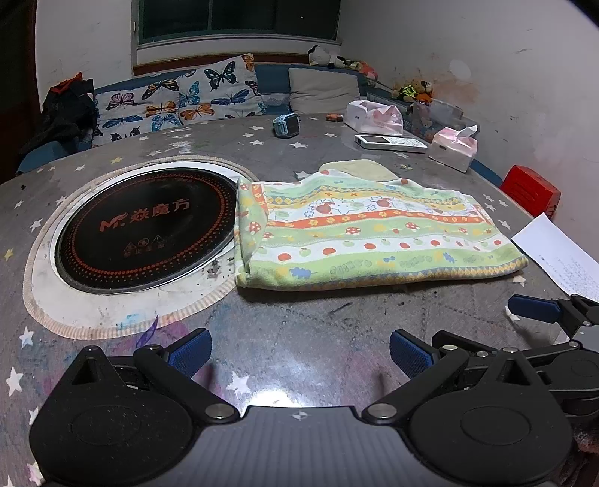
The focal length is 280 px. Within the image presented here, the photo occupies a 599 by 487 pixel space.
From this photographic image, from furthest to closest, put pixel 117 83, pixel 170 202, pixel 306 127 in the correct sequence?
pixel 117 83, pixel 306 127, pixel 170 202

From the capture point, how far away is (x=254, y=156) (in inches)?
15.58

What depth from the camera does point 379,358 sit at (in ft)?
0.587

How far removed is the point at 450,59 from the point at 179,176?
210.2 centimetres

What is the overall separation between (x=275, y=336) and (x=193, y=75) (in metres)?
1.909

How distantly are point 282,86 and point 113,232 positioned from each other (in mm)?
1998

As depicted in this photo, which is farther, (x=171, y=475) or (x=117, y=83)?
(x=117, y=83)

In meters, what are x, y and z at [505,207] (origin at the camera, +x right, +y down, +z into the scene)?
(0.356, -0.099, 0.384)

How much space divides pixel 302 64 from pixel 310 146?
1959mm

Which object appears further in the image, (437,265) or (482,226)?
(482,226)

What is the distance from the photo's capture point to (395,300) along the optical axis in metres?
0.217

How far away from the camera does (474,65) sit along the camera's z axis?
1.233m

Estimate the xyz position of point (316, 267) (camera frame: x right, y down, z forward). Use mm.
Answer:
(11, 2, 204)

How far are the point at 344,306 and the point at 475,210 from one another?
0.791 feet

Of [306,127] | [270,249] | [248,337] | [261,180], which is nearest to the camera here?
[248,337]

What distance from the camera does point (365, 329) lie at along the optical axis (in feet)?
0.641

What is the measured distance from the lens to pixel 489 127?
1357 mm

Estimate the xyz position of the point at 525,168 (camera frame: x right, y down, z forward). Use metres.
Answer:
(1.228, -0.529, 1.088)

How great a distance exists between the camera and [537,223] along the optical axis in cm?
36.7

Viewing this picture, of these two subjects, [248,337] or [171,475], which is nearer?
[171,475]

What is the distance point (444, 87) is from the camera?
60.62 inches

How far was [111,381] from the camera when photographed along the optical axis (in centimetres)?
6.2

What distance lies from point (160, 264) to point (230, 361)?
0.116 m
